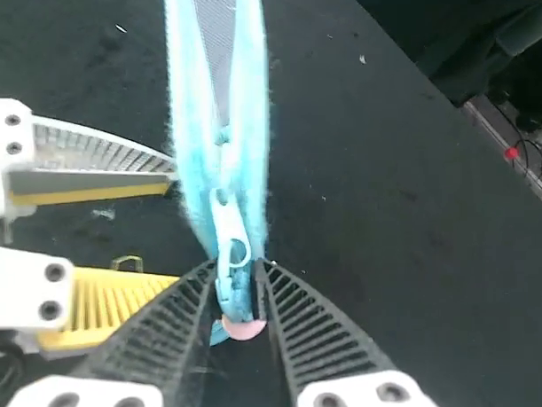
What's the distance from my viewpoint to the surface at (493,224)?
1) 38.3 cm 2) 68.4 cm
1)
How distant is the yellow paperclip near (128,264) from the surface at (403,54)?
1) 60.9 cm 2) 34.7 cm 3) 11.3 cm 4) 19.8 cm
2)
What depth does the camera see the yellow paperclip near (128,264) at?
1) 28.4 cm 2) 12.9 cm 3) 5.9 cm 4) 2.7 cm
1)
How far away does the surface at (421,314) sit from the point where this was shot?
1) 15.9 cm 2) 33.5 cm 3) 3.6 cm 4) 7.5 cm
2)
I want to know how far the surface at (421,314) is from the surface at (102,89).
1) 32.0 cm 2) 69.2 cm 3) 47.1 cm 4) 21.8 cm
1)
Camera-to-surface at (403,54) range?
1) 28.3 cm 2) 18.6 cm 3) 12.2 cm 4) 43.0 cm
4)
